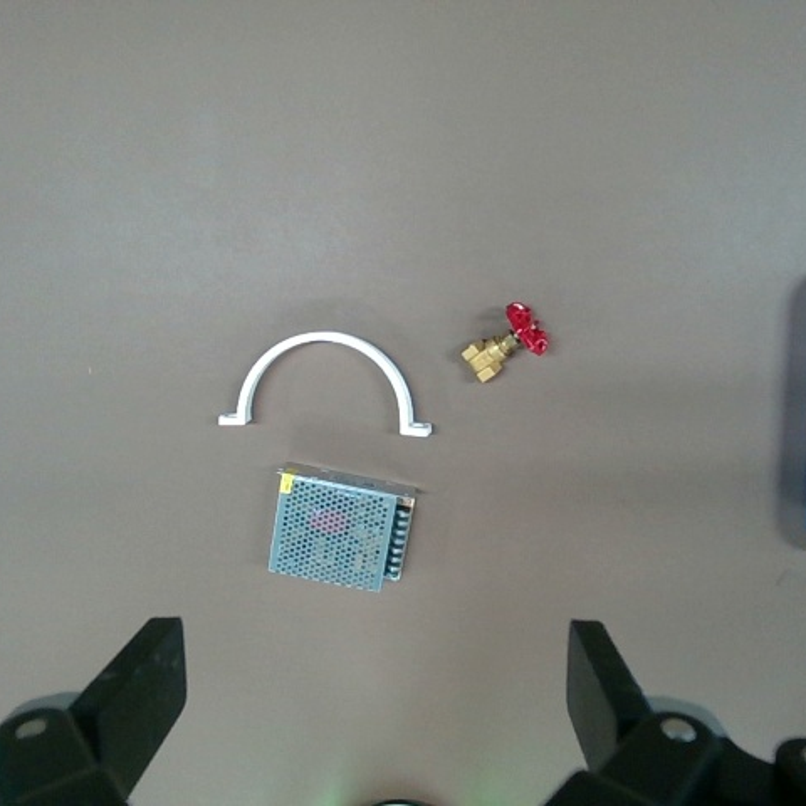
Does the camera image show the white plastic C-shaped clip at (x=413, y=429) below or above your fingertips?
above
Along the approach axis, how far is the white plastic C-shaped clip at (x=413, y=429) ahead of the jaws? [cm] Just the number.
43.9
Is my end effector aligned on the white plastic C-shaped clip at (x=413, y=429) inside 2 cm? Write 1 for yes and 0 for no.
1
